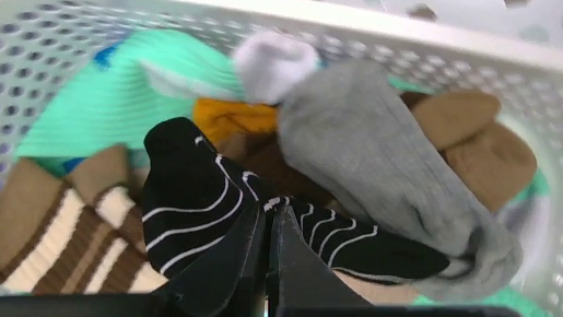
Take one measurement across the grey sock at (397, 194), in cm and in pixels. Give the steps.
Physical size ≈ 14.1 cm
Edges: (307, 79), (477, 297)
Apparent size = √((477 − 307)² + (297 − 79)²) = 276 px
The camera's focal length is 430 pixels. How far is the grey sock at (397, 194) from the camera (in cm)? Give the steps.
Depth = focal length × physical size ÷ apparent size = 430 × 14.1 ÷ 276 = 22.0 cm
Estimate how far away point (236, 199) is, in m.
0.163
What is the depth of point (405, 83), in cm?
23.0
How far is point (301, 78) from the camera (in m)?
0.209
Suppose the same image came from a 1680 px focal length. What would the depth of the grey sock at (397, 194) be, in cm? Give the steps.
Depth = focal length × physical size ÷ apparent size = 1680 × 14.1 ÷ 276 = 85.8 cm
